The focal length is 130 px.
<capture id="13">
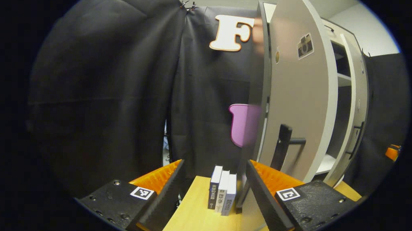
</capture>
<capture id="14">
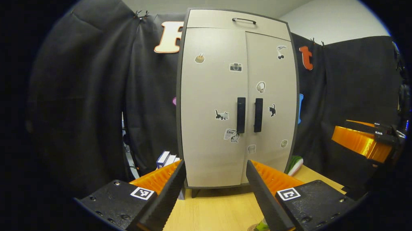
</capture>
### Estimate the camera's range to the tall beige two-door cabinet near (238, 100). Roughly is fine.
About 44 centimetres

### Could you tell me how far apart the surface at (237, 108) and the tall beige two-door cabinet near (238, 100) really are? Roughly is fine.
About 4 centimetres

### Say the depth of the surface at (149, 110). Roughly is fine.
About 81 centimetres

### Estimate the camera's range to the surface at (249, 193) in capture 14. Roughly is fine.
About 59 centimetres

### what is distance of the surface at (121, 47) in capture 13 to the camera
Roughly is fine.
About 34 centimetres

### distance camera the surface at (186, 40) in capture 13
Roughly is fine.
About 64 centimetres

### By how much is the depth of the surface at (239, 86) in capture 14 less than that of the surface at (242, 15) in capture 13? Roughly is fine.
11 centimetres

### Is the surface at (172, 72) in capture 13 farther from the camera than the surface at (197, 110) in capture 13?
No

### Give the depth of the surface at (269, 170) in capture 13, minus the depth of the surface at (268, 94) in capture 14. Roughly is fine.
-34 centimetres

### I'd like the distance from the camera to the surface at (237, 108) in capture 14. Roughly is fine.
About 45 centimetres

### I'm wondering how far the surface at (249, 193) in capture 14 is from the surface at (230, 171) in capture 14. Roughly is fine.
About 30 centimetres

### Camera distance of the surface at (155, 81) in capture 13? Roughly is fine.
About 54 centimetres

